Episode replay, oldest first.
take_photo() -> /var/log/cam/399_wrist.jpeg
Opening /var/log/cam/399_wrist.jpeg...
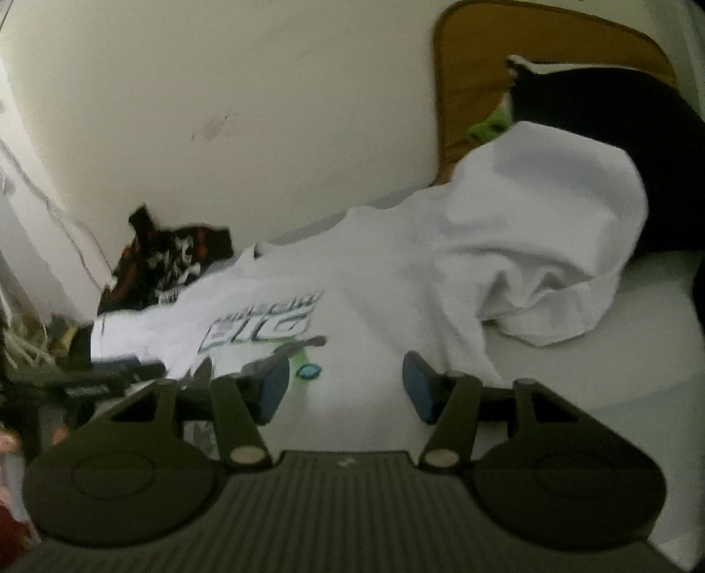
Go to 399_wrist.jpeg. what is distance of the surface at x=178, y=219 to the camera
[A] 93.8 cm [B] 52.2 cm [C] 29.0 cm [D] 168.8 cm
B
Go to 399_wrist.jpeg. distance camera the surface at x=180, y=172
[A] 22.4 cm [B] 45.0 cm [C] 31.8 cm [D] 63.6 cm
B
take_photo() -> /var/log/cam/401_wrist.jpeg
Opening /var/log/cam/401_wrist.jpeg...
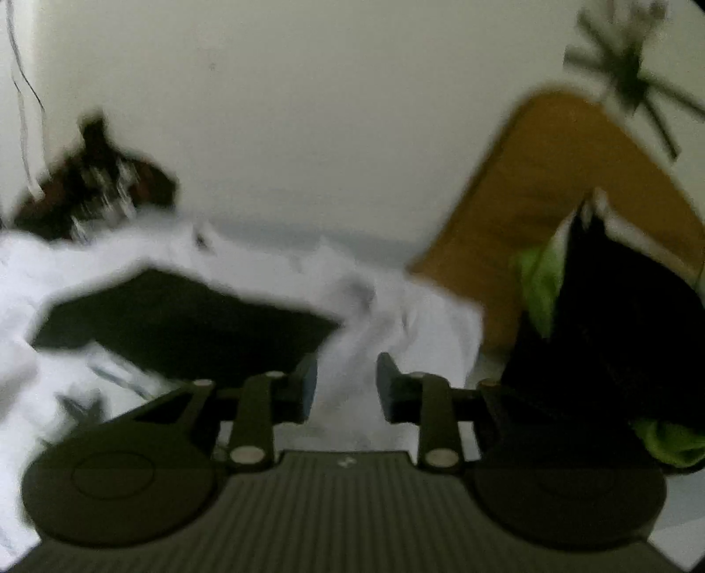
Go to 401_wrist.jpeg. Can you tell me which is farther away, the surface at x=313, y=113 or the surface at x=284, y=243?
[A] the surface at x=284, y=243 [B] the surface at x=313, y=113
A
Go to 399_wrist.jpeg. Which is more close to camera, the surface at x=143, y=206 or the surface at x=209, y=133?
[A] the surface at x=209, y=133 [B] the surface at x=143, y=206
A
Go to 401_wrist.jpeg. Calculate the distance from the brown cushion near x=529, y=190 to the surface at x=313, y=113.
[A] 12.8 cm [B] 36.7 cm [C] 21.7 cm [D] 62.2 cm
C
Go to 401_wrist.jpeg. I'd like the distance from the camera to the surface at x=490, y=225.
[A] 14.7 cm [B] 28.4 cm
B
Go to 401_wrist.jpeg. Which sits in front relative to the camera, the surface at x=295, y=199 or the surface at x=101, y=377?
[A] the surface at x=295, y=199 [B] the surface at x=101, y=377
B
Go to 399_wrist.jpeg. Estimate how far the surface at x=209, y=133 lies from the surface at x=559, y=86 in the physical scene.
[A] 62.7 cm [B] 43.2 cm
B
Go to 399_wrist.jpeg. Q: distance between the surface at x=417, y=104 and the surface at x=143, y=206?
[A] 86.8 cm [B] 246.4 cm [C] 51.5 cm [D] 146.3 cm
C
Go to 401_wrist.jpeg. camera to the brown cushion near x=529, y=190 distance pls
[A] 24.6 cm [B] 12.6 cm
A
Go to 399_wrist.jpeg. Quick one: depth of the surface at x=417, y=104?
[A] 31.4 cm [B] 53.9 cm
A
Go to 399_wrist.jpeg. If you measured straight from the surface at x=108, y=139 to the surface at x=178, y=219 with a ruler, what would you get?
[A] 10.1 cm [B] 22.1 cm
B
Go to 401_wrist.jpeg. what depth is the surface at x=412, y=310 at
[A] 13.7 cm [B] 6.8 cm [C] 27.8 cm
C
